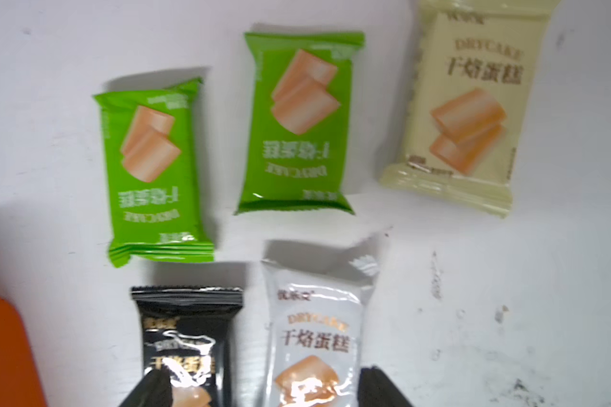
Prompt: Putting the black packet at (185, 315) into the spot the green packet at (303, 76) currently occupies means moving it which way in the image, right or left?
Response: Right

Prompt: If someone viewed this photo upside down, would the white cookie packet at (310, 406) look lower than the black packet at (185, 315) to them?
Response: No

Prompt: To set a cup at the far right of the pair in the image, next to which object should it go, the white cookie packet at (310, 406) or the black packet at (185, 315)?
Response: The white cookie packet

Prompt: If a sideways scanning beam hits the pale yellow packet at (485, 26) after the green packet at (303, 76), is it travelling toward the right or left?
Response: Right

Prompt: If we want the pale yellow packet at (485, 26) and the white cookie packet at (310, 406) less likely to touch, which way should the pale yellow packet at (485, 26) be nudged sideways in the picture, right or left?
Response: Right

